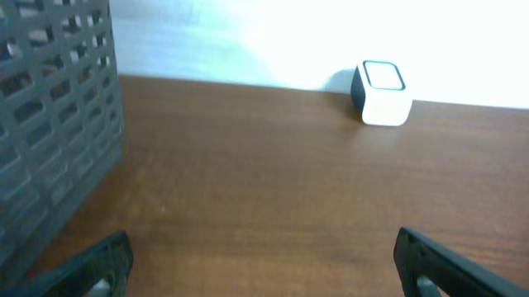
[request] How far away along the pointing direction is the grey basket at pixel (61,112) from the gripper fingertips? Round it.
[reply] 0.16 metres
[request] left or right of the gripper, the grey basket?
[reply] left
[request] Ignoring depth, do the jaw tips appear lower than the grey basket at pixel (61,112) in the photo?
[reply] yes
